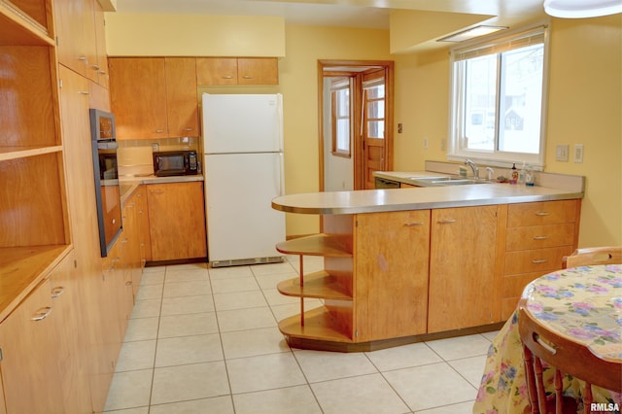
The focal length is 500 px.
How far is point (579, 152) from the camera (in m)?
3.172
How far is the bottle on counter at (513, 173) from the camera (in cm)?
367.4
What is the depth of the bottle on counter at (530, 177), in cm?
352.1
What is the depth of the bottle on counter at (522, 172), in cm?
358.6
